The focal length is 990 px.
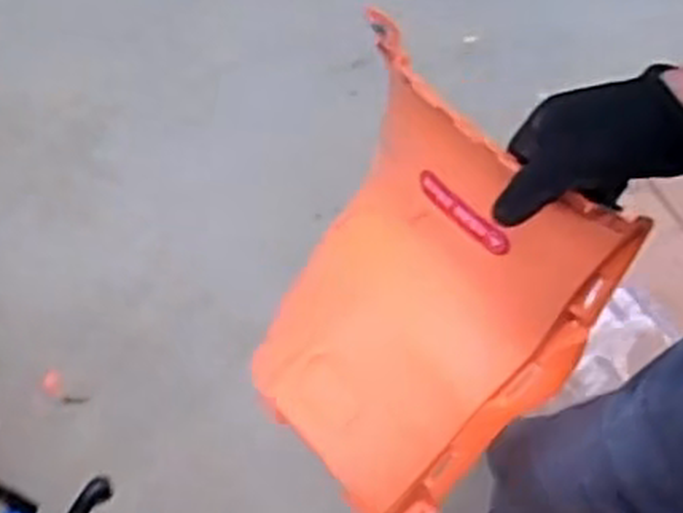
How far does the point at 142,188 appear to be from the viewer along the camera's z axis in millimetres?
1713

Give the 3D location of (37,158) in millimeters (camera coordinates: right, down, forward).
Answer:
(-524, -169, 1733)

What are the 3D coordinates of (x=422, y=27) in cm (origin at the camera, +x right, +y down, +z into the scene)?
(14.9, -42.0, 181.6)

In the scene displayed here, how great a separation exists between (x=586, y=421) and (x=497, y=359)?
0.110 metres

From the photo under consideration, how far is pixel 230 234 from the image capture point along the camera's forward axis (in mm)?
1665

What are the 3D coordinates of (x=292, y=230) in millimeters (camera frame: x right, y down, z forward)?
(-82, -44, 1664)

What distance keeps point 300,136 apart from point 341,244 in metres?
0.987

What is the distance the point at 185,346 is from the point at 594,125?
1099 millimetres

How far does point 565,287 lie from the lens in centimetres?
68.5

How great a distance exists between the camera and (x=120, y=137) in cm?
176.6

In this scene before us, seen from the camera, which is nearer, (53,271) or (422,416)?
(422,416)

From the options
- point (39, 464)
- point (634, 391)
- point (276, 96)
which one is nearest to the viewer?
point (634, 391)

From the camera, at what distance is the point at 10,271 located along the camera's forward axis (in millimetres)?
1629

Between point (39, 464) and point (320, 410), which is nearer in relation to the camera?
point (320, 410)

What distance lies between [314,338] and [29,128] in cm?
114.0

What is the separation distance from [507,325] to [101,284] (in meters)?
1.058

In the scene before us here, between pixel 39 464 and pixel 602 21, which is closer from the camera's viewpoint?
pixel 39 464

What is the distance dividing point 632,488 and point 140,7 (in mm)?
1452

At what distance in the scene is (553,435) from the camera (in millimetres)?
798

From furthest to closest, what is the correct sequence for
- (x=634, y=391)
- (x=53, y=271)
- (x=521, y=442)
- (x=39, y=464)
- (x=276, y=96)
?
(x=276, y=96) → (x=53, y=271) → (x=39, y=464) → (x=521, y=442) → (x=634, y=391)

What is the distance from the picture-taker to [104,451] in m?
1.462

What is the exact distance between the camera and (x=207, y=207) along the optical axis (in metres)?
1.696

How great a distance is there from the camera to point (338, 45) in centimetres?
184.2
